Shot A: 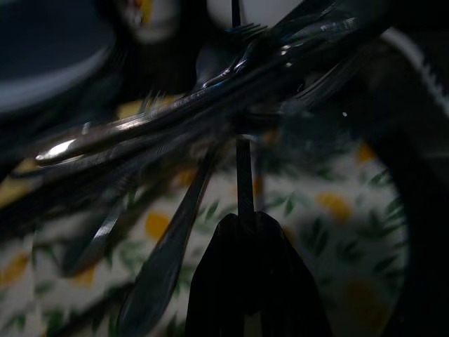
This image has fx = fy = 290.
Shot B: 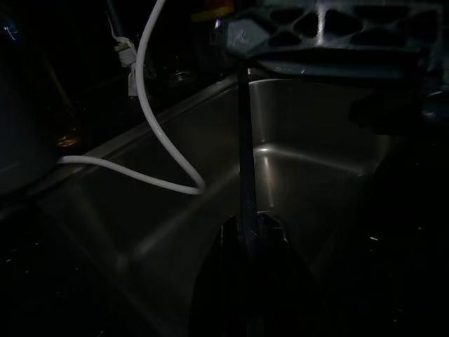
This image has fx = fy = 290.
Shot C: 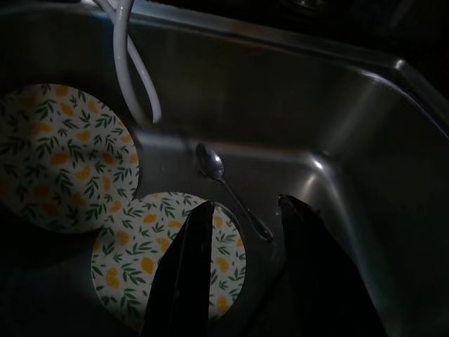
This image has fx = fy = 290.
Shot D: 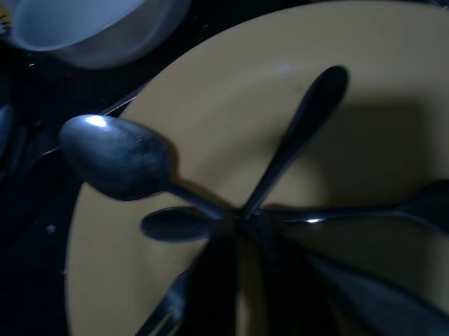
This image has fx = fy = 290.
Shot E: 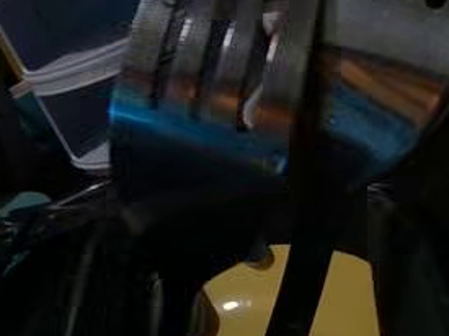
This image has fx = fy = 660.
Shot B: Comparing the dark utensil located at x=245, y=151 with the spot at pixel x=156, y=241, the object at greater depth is the spot at pixel x=156, y=241.
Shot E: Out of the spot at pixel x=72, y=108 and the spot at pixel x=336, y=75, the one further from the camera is the spot at pixel x=72, y=108.
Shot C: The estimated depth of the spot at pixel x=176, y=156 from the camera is 429mm.
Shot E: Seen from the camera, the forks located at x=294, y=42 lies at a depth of 93mm.
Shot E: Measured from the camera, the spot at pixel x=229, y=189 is 95mm away.
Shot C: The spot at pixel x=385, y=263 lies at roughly 367mm from the camera.
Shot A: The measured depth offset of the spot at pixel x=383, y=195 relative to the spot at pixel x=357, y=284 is 28mm.
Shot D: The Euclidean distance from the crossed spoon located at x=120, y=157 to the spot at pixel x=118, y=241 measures 43mm.
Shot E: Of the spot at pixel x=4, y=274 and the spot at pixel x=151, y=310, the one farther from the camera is the spot at pixel x=4, y=274.
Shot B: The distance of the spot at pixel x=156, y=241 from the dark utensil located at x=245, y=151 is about 423mm.
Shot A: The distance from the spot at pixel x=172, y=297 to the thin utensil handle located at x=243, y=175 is 62mm.
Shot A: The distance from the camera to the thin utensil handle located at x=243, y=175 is 132mm.
